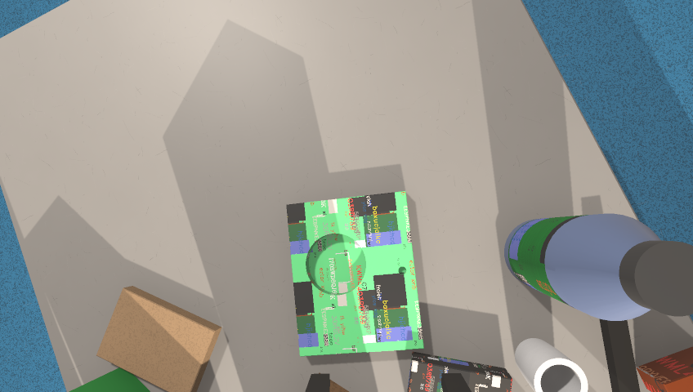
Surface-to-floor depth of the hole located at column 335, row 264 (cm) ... 1.1
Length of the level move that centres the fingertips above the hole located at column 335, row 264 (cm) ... 5.7
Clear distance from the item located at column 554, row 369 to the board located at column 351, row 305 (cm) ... 7.2
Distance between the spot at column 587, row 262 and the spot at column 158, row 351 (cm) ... 34.3
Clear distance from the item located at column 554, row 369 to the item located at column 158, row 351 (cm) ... 25.0
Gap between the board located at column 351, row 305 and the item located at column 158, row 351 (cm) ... 7.3
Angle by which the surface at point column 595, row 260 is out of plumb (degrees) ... 23
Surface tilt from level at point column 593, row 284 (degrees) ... 67
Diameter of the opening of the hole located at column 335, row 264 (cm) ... 5.2
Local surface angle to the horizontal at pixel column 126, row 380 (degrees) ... 90
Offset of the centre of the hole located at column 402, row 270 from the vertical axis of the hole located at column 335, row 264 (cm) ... 5.6
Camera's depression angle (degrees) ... 80
